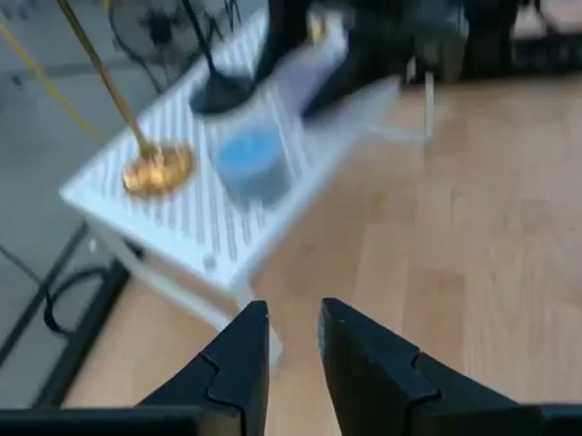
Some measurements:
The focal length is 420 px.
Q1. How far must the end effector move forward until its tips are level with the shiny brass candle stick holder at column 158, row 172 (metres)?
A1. The forward distance from the fingertips along the approach axis to the shiny brass candle stick holder at column 158, row 172 is 0.250 metres.

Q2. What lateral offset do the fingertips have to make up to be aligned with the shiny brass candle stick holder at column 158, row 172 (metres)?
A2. The off-center distance of the shiny brass candle stick holder at column 158, row 172 from the gripper centerline is 0.087 metres to the left.

